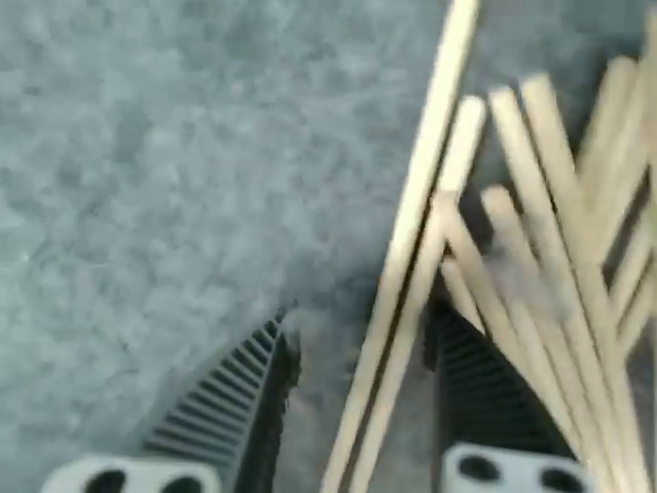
<question>If you stretched a string from point (185, 359) straight to point (645, 383), how long would it be in millimetres? Digits only.</question>
<answer>147</answer>
<question>Any idea how far point (634, 298) is from point (160, 194) in millimetres? Digits only.</question>
<answer>136</answer>
<question>Measure how much further back point (107, 404) is relative to point (579, 102). Report lengths in millimetres. Digits only.</question>
<answer>26</answer>
<question>Can you tell how far point (160, 194) is from the camera in millimetres? Digits only.</question>
<answer>115</answer>
<question>Point (107, 404) and point (620, 198): distance in millimetres? Digits only.</question>
<answer>153</answer>
<question>Guess how far point (634, 298) is from the lens. Report lengths in millimetres. Digits only.</question>
<answer>136</answer>
<question>Point (185, 359) — depth in millimetres? Digits only.</question>
<answer>135</answer>
